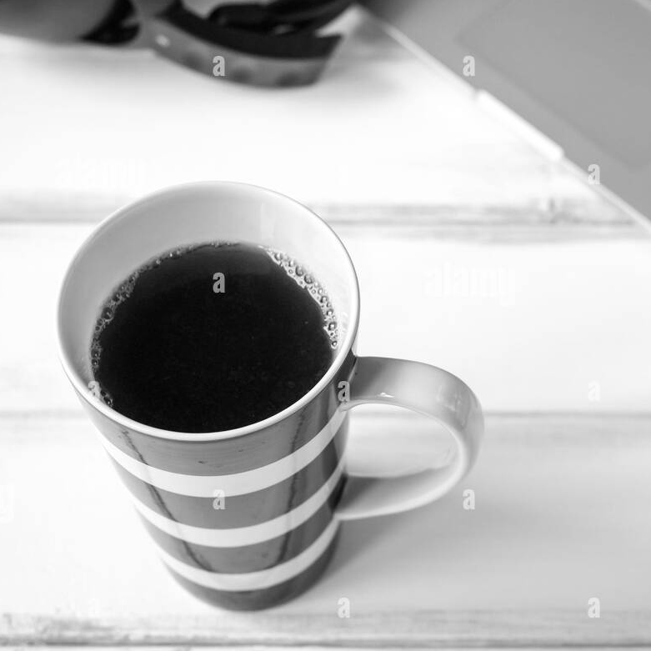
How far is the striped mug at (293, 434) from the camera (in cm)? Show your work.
Endpoints: (84, 243), (307, 585)
True size ≈ 15.7 cm
Size in the image = √((307 − 84)² + (585 − 243)²) = 408 px
Focal length ≈ 1130 px
Distance = focal length × true size / size in the image = 1130 × 15.7 / 408 = 43.5 cm
